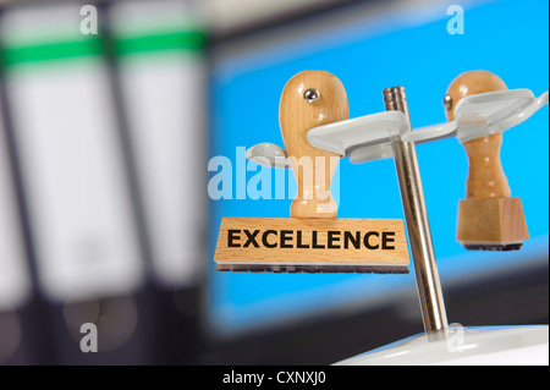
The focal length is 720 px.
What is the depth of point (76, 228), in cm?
41.6
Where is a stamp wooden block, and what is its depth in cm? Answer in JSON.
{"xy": [313, 245], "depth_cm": 27.3}
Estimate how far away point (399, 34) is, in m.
0.38
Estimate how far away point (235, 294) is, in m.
0.37
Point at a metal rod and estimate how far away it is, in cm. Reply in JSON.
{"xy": [417, 221], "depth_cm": 27.3}
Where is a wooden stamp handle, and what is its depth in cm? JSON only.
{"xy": [303, 157], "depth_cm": 27.7}
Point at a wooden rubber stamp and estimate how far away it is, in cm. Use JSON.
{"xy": [312, 203], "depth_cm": 27.7}
